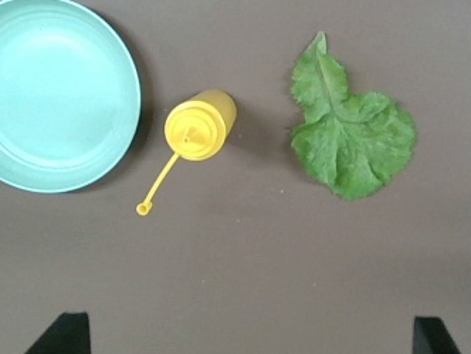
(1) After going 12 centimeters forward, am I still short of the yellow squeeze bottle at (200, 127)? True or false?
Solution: true
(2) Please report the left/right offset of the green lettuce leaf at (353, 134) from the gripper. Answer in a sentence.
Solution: To be in line with the green lettuce leaf at (353, 134), the fingertips should slide 7.7 centimeters to the right.
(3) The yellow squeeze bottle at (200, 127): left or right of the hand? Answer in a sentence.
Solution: The side of the gripper that the yellow squeeze bottle at (200, 127) is on is the left.
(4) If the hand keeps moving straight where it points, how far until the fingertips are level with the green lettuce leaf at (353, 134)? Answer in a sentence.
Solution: Along the tool axis, the green lettuce leaf at (353, 134) sits beyond the tool tip by 40.0 centimeters.
